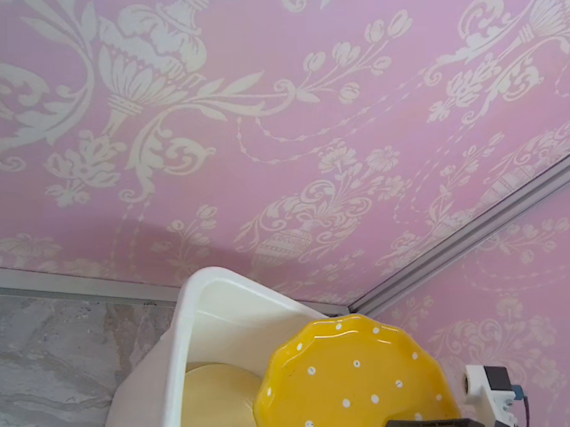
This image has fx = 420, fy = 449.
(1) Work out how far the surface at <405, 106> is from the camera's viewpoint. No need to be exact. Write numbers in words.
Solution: forty-seven centimetres
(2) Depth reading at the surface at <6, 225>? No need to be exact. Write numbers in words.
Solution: forty-five centimetres
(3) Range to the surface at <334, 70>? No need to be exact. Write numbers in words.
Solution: forty-one centimetres
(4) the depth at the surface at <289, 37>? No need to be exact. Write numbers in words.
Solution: thirty-seven centimetres
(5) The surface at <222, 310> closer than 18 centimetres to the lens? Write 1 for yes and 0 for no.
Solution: 0
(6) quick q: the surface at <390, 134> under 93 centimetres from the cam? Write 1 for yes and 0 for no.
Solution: 1
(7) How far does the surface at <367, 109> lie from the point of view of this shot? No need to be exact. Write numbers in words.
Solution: forty-six centimetres
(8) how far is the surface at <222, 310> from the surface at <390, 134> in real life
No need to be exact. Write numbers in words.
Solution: twenty-seven centimetres
